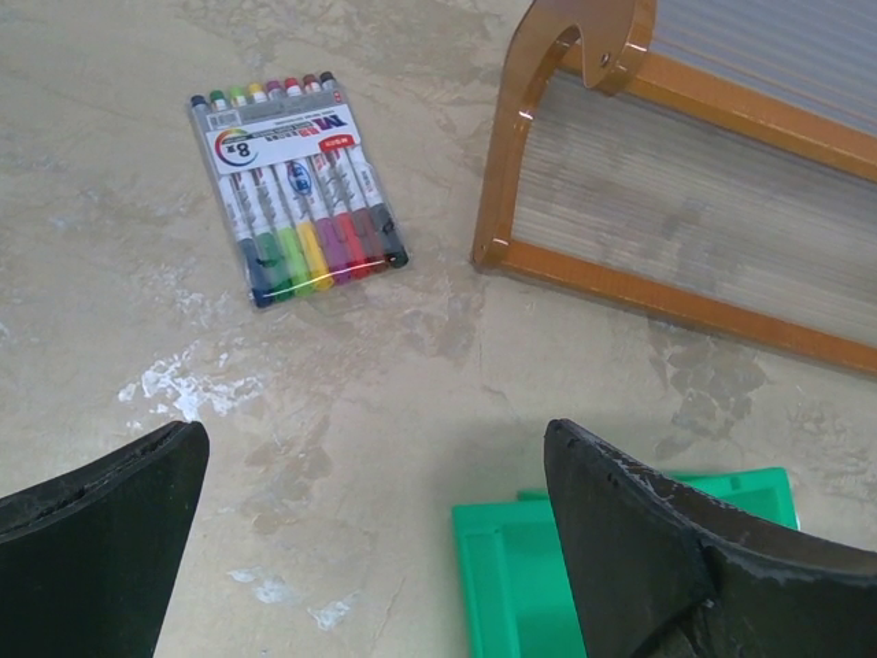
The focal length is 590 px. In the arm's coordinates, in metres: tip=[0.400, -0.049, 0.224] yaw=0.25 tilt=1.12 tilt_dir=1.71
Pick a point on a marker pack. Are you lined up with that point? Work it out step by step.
Marker pack: pixel (293, 185)
Where the gripper would land if lowered vertically: (305, 470)
Offset right in the picture ≈ -0.017 m
Offset up in the picture ≈ 0.171 m
Picture right, in the arm's axes = (cos(yaw), sin(yaw)) = (cos(0.25), sin(0.25)) = (0.969, 0.247)
Picture up, in the arm's axes = (-sin(yaw), cos(yaw)) = (-0.247, 0.969)
Move = offset right · picture right + offset up · picture up = -0.017 · (0.969, 0.247) + 0.171 · (-0.247, 0.969) = (-0.059, 0.162) m
Target = tip + move = (0.400, -0.049) + (-0.059, 0.162) = (0.341, 0.113) m
Distance to move = √((-0.059)² + 0.162²) = 0.172 m
Lined up (within 0.02 m)? 0.172 ≥ 0.02, so no
